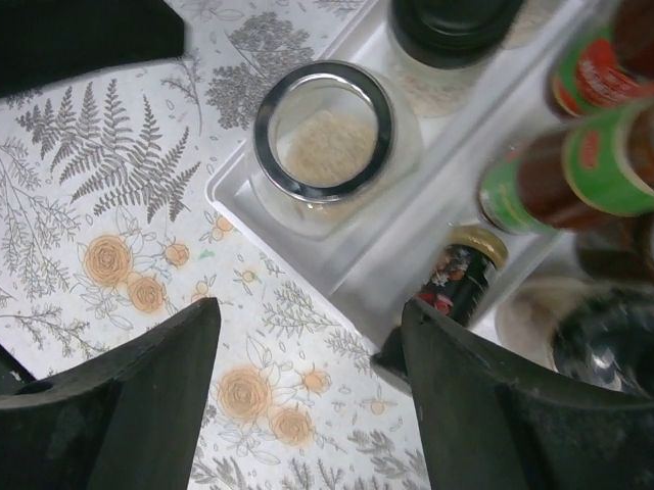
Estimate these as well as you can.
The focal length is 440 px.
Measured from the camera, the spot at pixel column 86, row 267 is 33.7 cm away.
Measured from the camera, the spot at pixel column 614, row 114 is 15.4 cm away.
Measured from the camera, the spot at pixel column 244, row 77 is 32.4 cm away.
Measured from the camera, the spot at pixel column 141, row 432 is 8.1 cm away.
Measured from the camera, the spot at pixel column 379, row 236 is 31.3 cm away.
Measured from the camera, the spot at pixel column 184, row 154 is 32.9 cm away.
